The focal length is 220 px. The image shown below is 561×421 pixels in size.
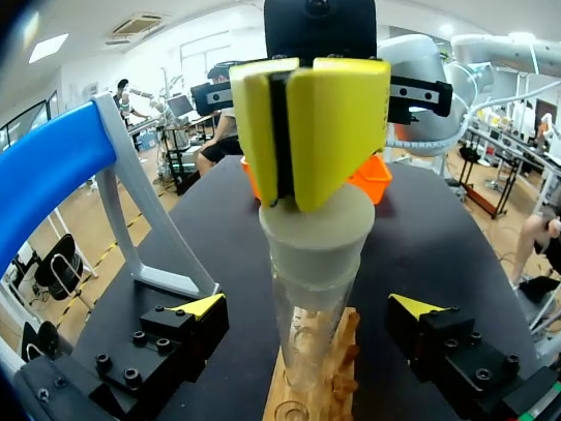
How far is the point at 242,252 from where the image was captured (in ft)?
1.144

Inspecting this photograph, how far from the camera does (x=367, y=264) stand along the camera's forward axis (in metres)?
0.305

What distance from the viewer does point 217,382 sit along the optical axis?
0.593 feet

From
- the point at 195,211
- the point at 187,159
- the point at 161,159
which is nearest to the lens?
the point at 195,211

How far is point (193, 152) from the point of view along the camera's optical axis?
2.325 m

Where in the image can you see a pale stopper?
(313, 237)

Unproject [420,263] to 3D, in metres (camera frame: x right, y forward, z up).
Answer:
(0.220, 0.289, -0.083)

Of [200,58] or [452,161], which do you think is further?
[200,58]

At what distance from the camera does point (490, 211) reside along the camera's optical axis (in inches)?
57.46

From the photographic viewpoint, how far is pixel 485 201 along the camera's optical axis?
1515mm

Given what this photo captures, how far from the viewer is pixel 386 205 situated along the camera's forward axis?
42.4 centimetres

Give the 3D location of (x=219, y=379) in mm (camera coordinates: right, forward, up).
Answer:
(-73, 184, -184)

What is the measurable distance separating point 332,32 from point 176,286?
33.2 centimetres

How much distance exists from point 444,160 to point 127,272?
2652 millimetres

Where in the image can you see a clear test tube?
[311,341]

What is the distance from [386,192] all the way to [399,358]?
1.216 ft

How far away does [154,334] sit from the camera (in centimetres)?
6.6

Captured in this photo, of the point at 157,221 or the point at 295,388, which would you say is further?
the point at 157,221

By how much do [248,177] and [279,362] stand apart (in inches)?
17.98
